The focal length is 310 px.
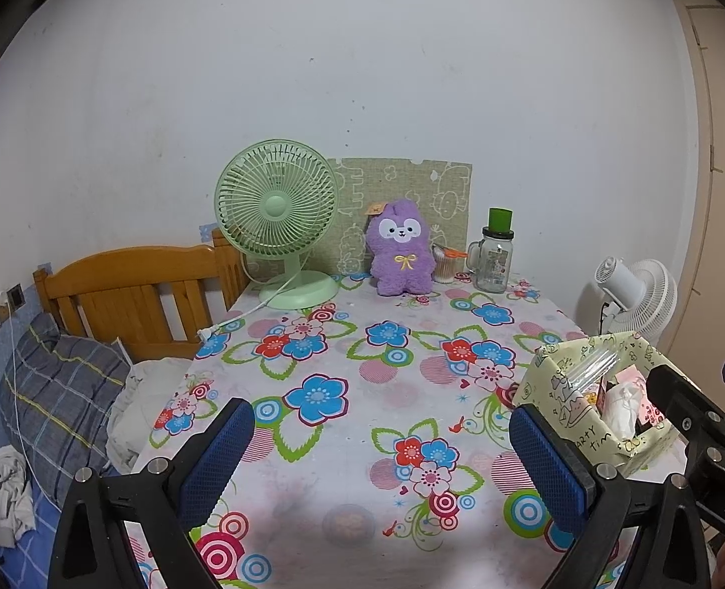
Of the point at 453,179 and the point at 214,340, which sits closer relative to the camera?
the point at 214,340

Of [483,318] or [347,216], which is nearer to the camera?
[483,318]

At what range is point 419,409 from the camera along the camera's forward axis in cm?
34.7

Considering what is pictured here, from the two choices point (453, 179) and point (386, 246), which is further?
point (453, 179)

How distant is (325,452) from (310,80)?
72.2 centimetres

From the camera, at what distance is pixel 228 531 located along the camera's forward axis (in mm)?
198

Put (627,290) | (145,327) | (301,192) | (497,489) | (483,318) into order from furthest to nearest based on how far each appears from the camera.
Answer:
(145,327) > (627,290) > (483,318) > (301,192) > (497,489)

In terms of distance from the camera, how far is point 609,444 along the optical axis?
0.538ft

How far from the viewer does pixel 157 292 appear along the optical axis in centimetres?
74.7

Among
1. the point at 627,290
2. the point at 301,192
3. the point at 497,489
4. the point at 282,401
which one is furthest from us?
the point at 627,290

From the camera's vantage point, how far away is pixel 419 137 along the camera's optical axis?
0.645 m

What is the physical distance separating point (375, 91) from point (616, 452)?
75.6 centimetres

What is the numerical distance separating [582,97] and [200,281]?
117.9 centimetres

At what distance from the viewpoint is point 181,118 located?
58.1cm

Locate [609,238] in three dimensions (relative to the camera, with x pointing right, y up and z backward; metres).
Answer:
(0.785, 0.196, -0.740)

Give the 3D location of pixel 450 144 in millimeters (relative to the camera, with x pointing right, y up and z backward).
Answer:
(203, 360, -650)

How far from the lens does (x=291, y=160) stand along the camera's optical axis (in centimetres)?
46.2

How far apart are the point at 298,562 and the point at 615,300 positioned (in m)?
0.937

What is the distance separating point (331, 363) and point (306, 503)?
222 millimetres

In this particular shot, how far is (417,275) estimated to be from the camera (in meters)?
0.632

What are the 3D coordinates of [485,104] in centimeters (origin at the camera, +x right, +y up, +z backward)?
(29.1, 47.1, -60.5)

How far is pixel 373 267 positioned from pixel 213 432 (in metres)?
0.581

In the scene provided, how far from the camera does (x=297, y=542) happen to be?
19.6cm
